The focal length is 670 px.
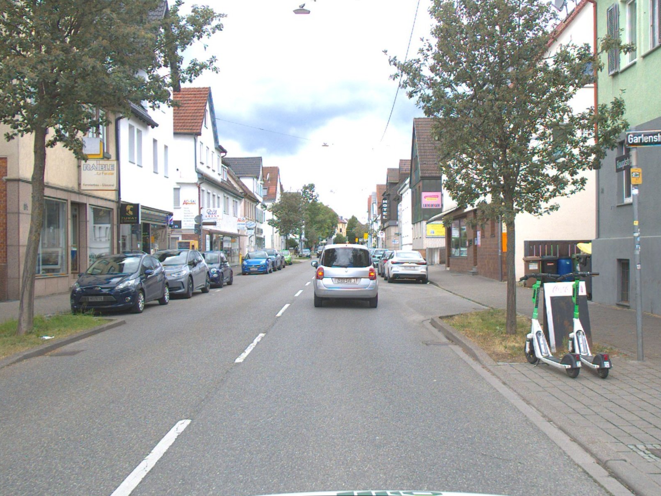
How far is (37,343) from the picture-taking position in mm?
11214

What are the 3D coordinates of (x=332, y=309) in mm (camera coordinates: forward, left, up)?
(16967, -65, -1482)

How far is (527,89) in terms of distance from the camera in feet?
35.4

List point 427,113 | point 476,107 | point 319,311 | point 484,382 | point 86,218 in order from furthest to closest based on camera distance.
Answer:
point 86,218
point 319,311
point 427,113
point 476,107
point 484,382

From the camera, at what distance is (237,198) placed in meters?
57.2

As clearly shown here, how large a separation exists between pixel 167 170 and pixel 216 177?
46.0ft

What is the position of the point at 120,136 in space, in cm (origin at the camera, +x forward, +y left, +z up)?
(2773, 861, 436)

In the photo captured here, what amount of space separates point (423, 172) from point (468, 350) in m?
45.3

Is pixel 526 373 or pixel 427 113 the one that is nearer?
pixel 526 373

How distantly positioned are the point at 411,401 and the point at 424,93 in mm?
6646

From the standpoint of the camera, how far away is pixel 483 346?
33.5 feet

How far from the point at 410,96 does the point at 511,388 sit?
624 centimetres

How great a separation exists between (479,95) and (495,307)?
7.62 meters

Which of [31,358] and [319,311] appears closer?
[31,358]

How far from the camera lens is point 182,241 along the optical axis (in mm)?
43295

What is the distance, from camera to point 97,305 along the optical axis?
16.4 metres

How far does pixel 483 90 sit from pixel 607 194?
7.00 metres

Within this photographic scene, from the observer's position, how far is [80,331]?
12616 mm

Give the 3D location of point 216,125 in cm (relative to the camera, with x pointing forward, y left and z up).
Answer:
(4797, 813, 836)

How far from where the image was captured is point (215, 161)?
4910cm

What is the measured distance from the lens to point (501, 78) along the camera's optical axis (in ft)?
37.1

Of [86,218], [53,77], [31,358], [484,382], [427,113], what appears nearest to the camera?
[484,382]

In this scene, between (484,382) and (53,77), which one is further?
(53,77)
